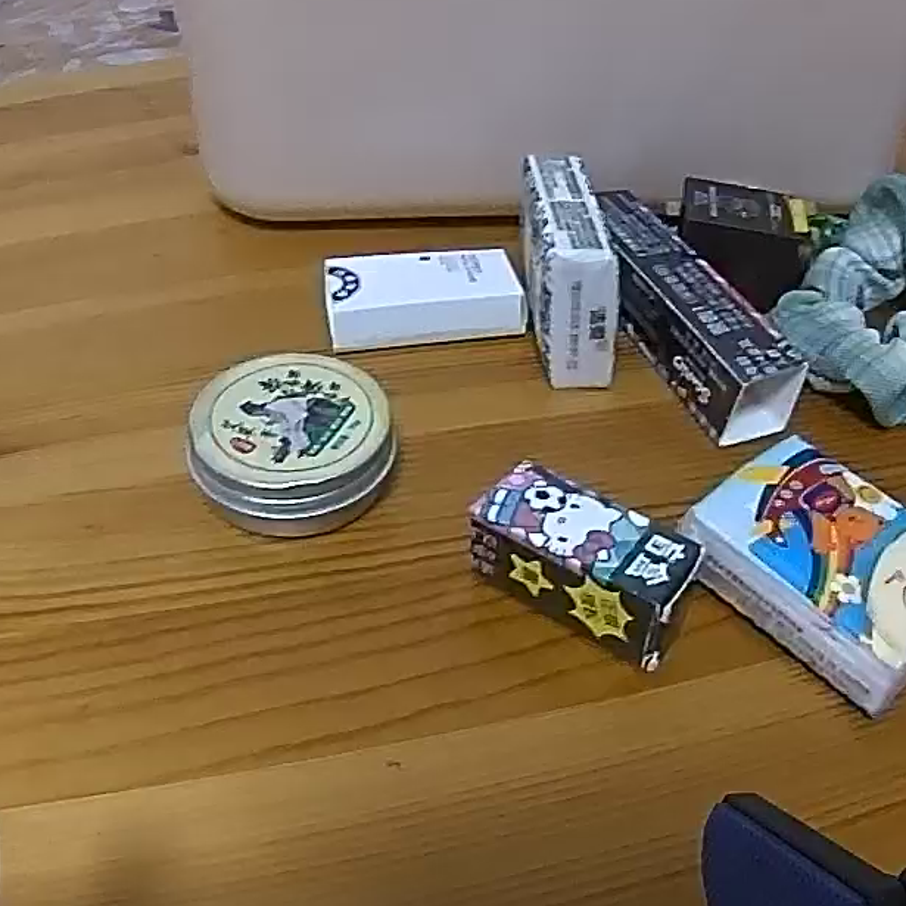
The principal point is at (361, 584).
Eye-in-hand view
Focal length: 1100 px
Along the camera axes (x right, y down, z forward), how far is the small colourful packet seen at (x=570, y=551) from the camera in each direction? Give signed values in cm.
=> (5.0, 0.3, 24.2)
